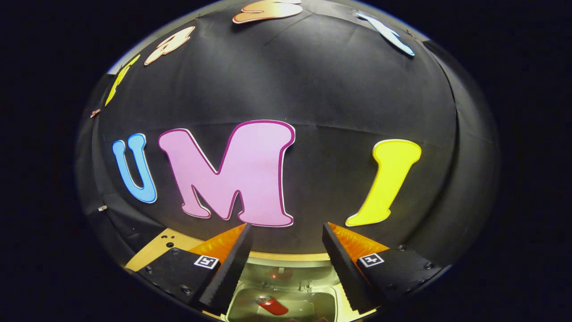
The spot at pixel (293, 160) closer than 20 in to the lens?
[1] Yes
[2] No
[1]
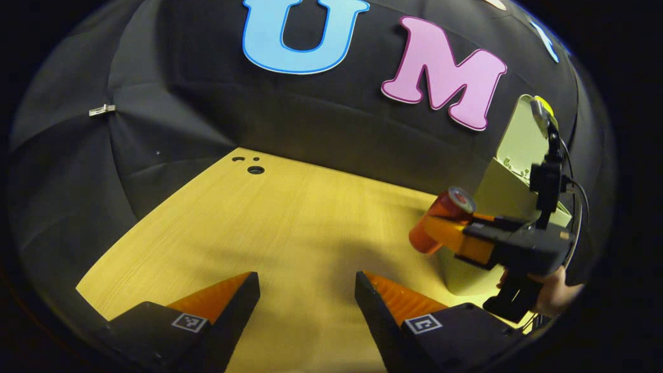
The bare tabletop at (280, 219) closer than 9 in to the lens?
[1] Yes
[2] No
[2]
